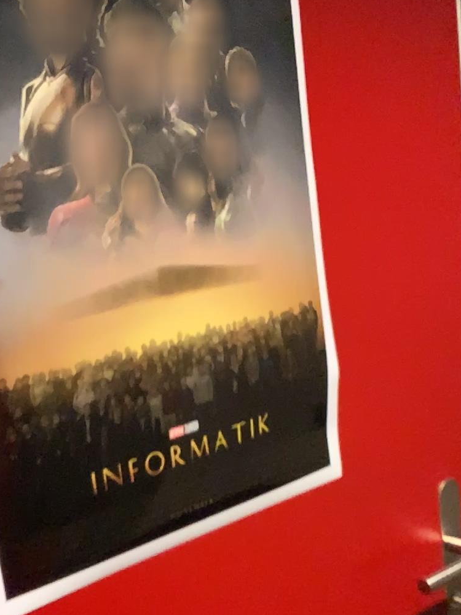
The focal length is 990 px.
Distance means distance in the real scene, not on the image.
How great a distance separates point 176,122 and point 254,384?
0.86 ft

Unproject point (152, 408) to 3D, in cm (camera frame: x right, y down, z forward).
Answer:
(-7, 9, 89)

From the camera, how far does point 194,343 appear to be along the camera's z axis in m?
0.91

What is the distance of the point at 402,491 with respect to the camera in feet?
3.71

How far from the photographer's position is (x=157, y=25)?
2.83 ft

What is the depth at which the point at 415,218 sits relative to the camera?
3.75 feet

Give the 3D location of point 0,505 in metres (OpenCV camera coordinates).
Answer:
(-0.18, 0.16, 0.78)

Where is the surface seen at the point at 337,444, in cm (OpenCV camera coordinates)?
(11, 15, 106)

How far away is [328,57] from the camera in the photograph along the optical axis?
41.1 inches

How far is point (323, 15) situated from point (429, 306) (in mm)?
351

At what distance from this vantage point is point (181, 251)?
0.90 metres

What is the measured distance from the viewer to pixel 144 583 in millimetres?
892

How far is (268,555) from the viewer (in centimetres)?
100

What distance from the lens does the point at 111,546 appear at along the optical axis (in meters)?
0.85
